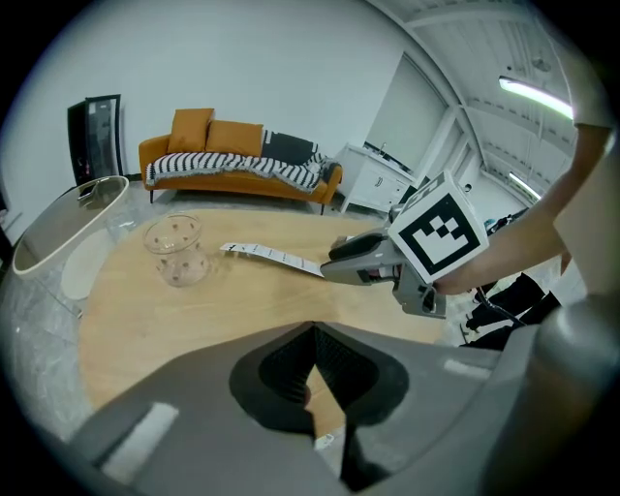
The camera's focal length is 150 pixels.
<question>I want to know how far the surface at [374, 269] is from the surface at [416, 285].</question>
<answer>Approximately 4.9 centimeters.</answer>
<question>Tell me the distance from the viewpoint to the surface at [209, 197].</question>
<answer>Approximately 119.3 centimeters.</answer>
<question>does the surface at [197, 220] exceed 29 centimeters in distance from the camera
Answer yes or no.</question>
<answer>No.</answer>
